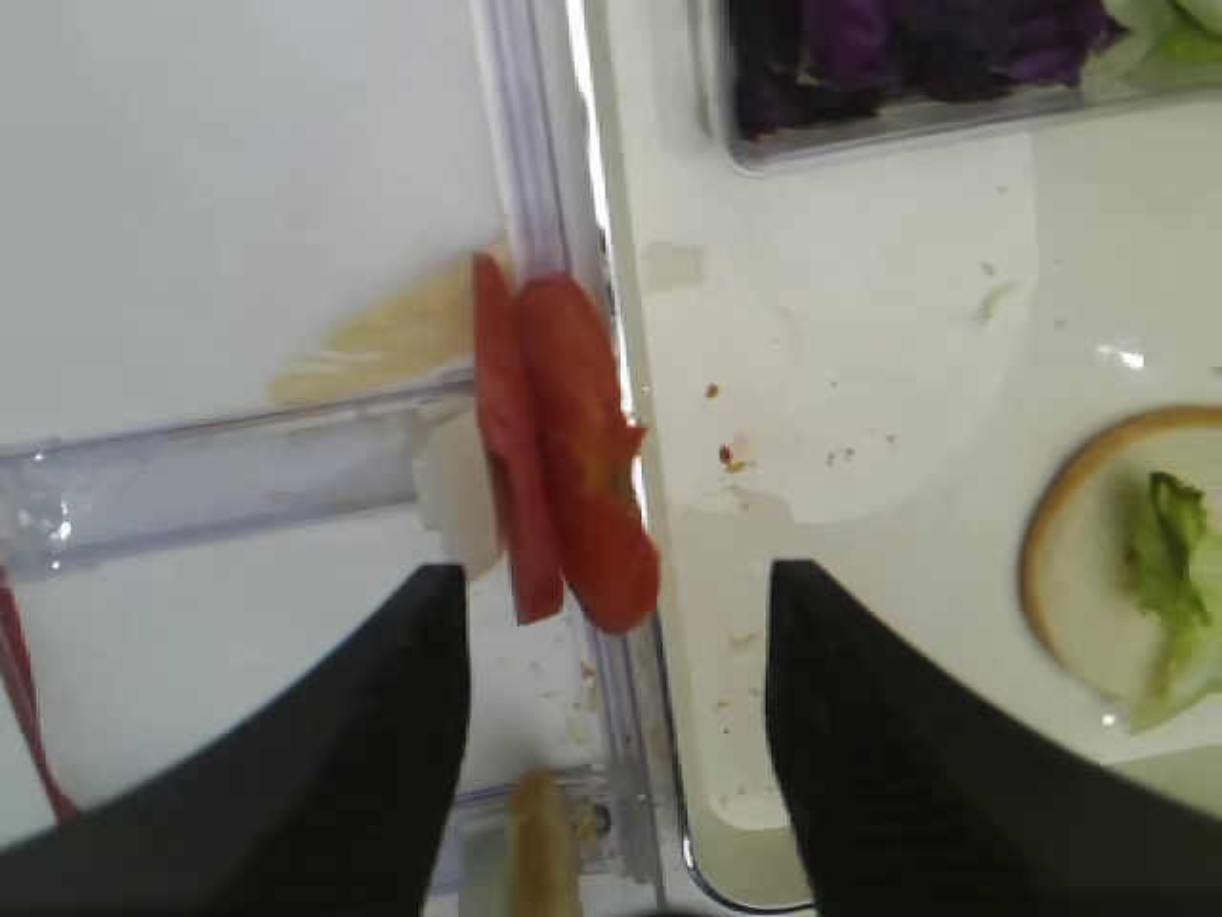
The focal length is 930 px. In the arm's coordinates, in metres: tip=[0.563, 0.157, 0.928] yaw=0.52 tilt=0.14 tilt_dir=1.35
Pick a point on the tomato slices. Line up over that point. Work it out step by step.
Tomato slices: at (564, 455)
Where the gripper would land: (572, 422)
Offset right in the image ~ -0.002 m
Offset up in the image ~ -0.009 m
Image right, in the arm's axes = (cos(yaw), sin(yaw)) = (cos(0.52), sin(0.52)) = (0.868, 0.497)
Image up, in the arm's axes = (-sin(yaw), cos(yaw)) = (-0.497, 0.868)
Move = offset right * image right + offset up * image up = -0.002 * (0.868, 0.497) + (-0.009) * (-0.497, 0.868) = (0.003, -0.009) m
New position = tip + move = (0.563, 0.157) + (0.003, -0.009) = (0.566, 0.148) m
Length of the move = sqrt(0.003**2 + (-0.009)**2) = 0.009 m
Already lined up (within 0.02 m)? 0.009 < 0.02, so yes
